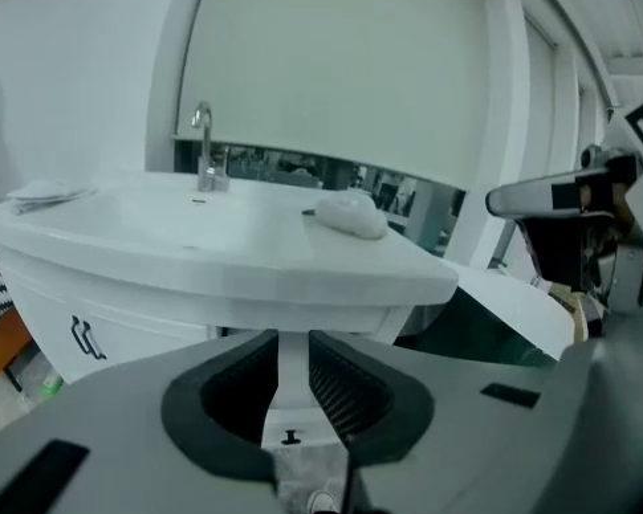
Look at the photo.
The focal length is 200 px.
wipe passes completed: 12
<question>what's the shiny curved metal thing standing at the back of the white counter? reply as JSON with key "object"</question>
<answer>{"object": "faucet"}</answer>
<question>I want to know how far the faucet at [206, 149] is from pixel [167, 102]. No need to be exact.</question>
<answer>That's roughly 37 cm.</answer>
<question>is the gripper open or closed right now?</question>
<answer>The gripper is open.</answer>
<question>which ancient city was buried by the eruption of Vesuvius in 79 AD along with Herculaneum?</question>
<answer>Pompeii</answer>
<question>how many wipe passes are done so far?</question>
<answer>12 wipe passes</answer>
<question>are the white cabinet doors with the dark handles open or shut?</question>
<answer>The cabinet doors are shut.</answer>
